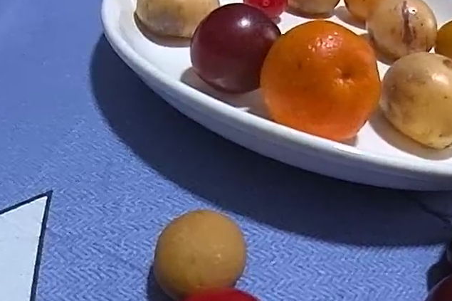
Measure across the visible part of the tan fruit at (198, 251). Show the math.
Real size ≈ 2.8 cm
Edge pixels: (152, 265), (244, 239)
Size in pixels = sqrt((244 - 152)^2 + (265 - 239)^2) = 96 px
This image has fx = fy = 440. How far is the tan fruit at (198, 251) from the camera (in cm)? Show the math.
Distance = focal length * real size / size in pixels = 440 * 2.8 / 96 = 12.8 cm
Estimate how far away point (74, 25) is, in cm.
24.3
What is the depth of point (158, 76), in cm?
14.6
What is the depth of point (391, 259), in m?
0.15
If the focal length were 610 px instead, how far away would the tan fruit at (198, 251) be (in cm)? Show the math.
Distance = focal length * real size / size in pixels = 610 * 2.8 / 96 = 17.8 cm
